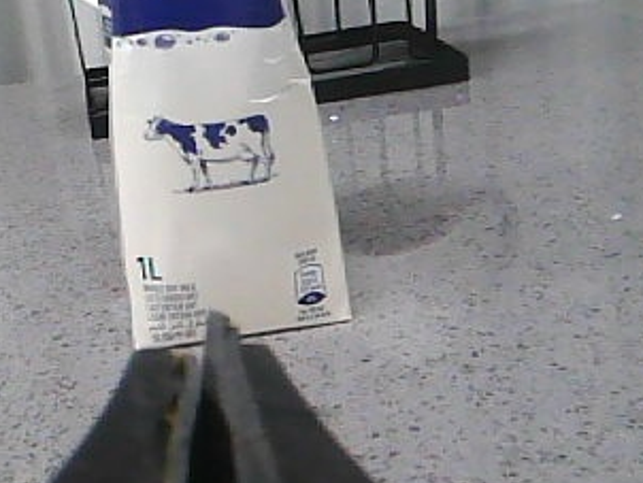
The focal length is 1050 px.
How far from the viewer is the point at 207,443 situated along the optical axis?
0.314ft

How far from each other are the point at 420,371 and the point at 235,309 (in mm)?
63

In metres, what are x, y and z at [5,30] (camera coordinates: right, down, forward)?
(-0.230, -0.154, 0.740)

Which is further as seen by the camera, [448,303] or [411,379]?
[448,303]

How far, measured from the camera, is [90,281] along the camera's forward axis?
41.0 cm

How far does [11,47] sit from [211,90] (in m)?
0.487

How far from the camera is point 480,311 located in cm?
36.4

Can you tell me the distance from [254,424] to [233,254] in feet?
0.818

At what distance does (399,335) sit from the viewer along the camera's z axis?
35.3 centimetres

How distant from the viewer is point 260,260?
342mm

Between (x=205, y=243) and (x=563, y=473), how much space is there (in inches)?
4.92

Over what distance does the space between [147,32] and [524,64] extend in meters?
0.408

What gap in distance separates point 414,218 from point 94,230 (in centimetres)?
14.0

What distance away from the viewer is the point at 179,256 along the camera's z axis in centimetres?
33.5

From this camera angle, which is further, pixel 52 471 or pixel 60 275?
pixel 60 275

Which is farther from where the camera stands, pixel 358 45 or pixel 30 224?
pixel 358 45

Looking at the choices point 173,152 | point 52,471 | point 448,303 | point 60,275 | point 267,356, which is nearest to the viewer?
point 267,356

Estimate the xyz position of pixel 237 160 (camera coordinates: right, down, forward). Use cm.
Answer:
(-2.6, -2.5, 32.2)

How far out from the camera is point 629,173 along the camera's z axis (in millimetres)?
475

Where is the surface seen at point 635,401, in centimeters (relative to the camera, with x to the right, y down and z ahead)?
(8.6, 4.4, 31.0)

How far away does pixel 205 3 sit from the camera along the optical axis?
0.975ft

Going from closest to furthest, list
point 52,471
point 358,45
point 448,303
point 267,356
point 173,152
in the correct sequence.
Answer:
point 267,356 < point 52,471 < point 173,152 < point 448,303 < point 358,45

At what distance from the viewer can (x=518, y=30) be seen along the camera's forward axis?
0.753m
